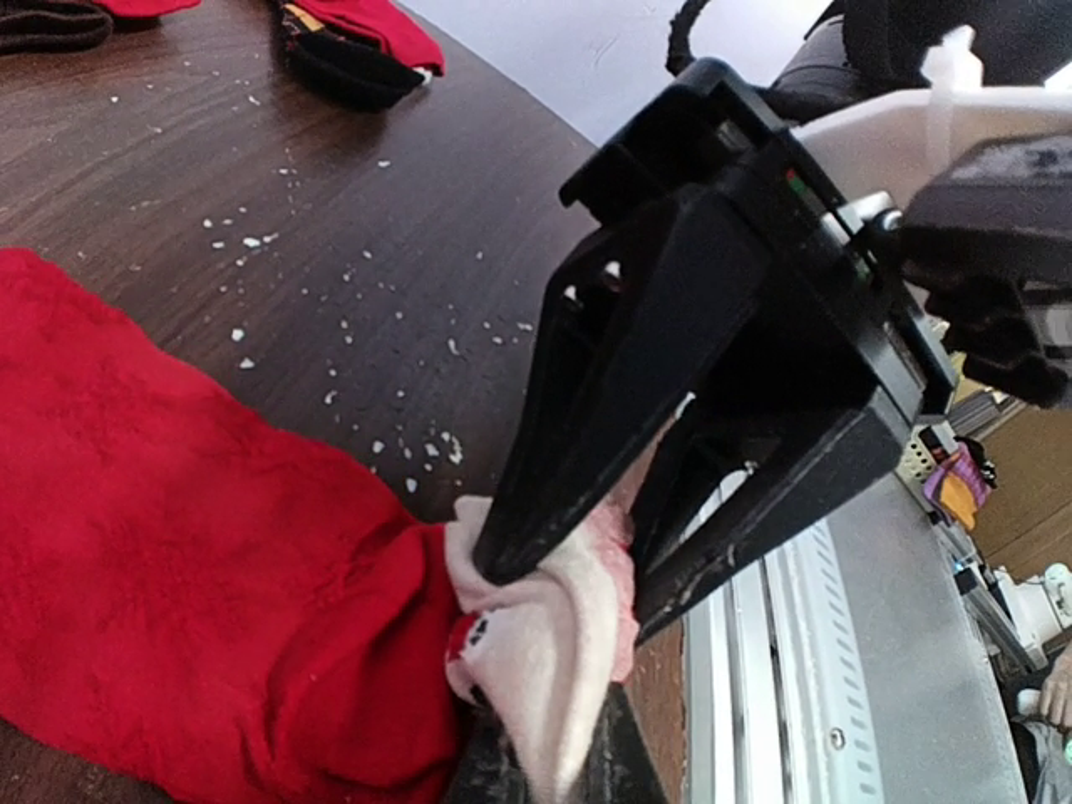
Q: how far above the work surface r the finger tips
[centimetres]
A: 2.9
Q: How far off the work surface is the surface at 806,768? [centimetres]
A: 0.0
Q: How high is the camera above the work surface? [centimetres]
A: 11.0
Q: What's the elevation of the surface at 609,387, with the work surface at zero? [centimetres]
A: 6.8
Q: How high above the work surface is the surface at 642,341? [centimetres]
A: 7.6
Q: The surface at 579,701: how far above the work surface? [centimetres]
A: 4.9
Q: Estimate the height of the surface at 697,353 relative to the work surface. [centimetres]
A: 8.0
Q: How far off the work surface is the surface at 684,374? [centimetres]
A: 7.7
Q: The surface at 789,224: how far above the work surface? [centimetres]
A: 10.5
